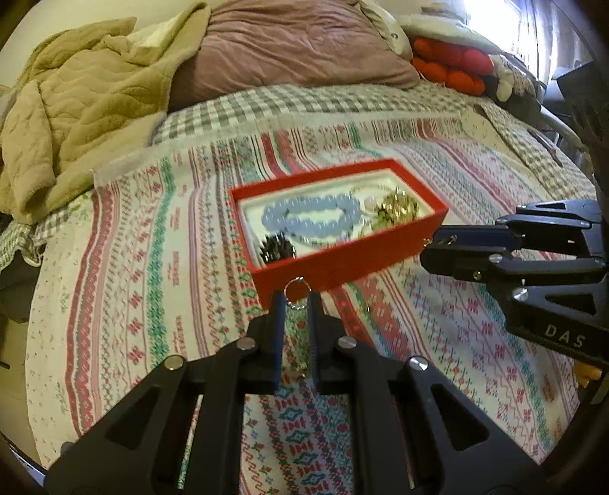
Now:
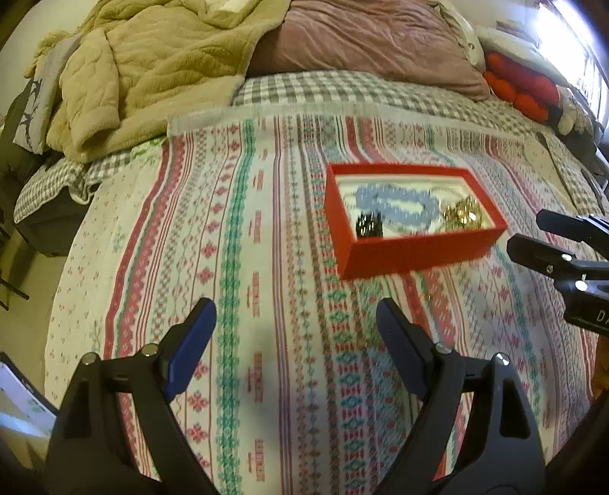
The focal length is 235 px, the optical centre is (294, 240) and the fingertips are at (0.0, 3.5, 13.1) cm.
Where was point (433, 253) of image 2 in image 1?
[364, 258]
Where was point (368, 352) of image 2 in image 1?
[306, 382]
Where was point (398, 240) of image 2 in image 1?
[311, 256]
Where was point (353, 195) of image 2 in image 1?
[258, 218]
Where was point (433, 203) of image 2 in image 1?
[353, 206]
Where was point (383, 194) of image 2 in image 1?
[294, 208]
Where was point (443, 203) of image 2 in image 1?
[368, 202]
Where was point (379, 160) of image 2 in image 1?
[300, 171]
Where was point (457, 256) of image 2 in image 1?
[396, 255]
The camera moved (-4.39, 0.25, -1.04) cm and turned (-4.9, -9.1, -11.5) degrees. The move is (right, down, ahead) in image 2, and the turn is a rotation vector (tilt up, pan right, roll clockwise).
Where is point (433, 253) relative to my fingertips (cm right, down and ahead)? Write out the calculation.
Match in image 1: (364, 258)
Lens distortion: too large to triangulate
Estimated depth ≈ 17.1 cm
Right of the camera ≈ 11.6 cm
Down from the camera ≈ 1.0 cm
From the fingertips = (right, down, depth) − fingertips = (11.6, 1.0, 17.1) − (0.0, 3.5, 13.1) = (11.6, -2.5, 4.0) cm
Between the fingers? no
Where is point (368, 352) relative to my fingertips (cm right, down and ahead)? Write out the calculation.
Match in image 1: (306, 382)
Lens distortion: too large to triangulate
Estimated depth ≈ 15.8 cm
Right of the camera ≈ 5.6 cm
Down from the camera ≈ 8.5 cm
From the fingertips = (right, down, depth) − fingertips = (5.6, 8.5, 15.8) − (0.0, 3.5, 13.1) = (5.6, 5.0, 2.7) cm
Between the fingers? no
